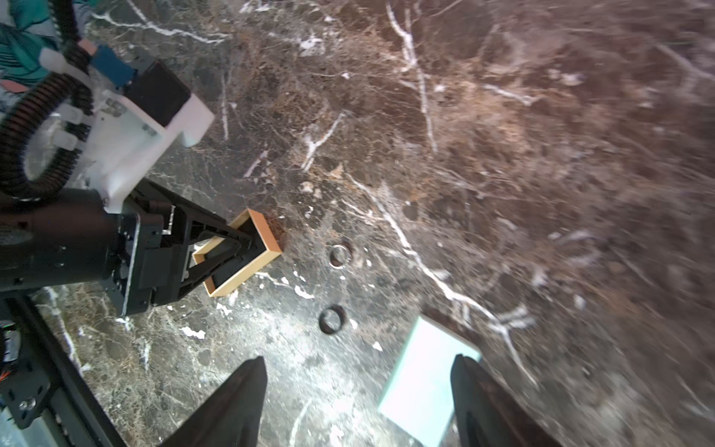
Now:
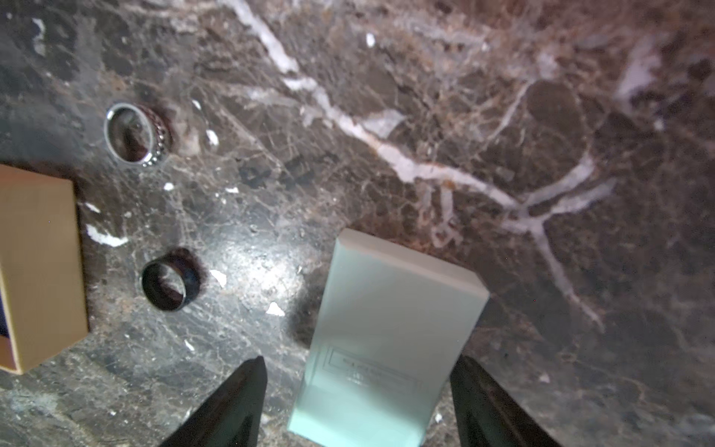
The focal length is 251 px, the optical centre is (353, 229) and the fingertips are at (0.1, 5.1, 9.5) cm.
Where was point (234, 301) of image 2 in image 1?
[357, 337]
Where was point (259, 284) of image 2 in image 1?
[372, 331]
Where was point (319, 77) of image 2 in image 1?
[418, 252]
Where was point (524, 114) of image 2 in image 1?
[498, 283]
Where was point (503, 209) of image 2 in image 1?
[489, 319]
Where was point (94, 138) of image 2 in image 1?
[316, 251]
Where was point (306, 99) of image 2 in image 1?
[411, 258]
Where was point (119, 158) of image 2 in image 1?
[325, 261]
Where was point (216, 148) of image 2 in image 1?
[369, 267]
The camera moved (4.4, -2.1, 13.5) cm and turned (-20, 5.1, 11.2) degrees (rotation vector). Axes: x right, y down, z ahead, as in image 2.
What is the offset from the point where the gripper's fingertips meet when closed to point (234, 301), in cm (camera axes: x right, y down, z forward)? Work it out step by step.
Match in image 1: (357, 337)
Lens distortion: small
Without the rotation = (357, 337) rotated by (20, -5.1, -11.2) degrees = (346, 243)
Shift in x = 346 - 234 = 112 px
Pixels from centre = 346 - 353 = -7 px
Depth = (focal length · move right - pixels from centre · move ahead) / shift = (251 · 4.4 - (-7) · 13.5) / 112 = (1104.4 - (-94.5)) / 112 = 1198.9 / 112 = 10.7 cm
Right of the camera ≈ -5.1 cm
Down from the camera ≈ 2.8 cm
Offset = (right, down, depth) - fingertips = (-5.1, 2.8, 10.7) - (0.1, 5.1, 9.5) = (-5.2, -2.3, 1.2) cm
Is that point where the fingertips would close? no
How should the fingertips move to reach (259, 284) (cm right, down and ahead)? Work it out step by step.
Match in image 1: (372, 331)
Lens distortion: small
Without the rotation = (372, 331) rotated by (20, -5.1, -11.2) degrees = (359, 235)
Shift in x = 359 - 259 = 100 px
Pixels from centre = 359 - 353 = 6 px
Depth = (focal length · move right - pixels from centre · move ahead) / shift = (251 · 4.4 - 6 · 13.5) / 100 = (1104.4 - 81) / 100 = 1023.4 / 100 = 10.2 cm
Right of the camera = (x - centre x) · depth / focal length = (259 - 353) · 10.2 / 251 = -3.8 cm
Down from the camera = (y - centre y) · depth / focal length = (284 - 229) · 10.2 / 251 = 2.2 cm
Offset = (right, down, depth) - fingertips = (-3.8, 2.2, 10.2) - (0.1, 5.1, 9.5) = (-3.9, -2.9, 0.7) cm
Is that point where the fingertips would close? no
